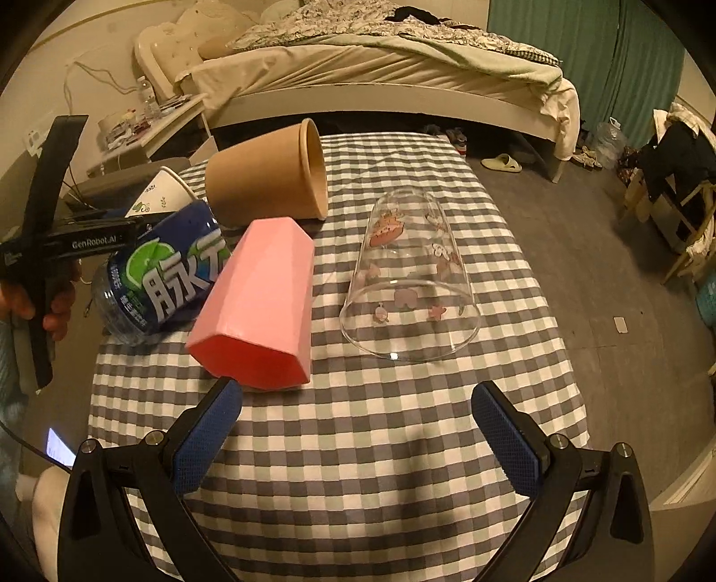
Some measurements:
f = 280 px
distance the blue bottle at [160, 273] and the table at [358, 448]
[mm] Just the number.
163
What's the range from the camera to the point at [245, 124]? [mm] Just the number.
1202
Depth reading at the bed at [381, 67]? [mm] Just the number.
822
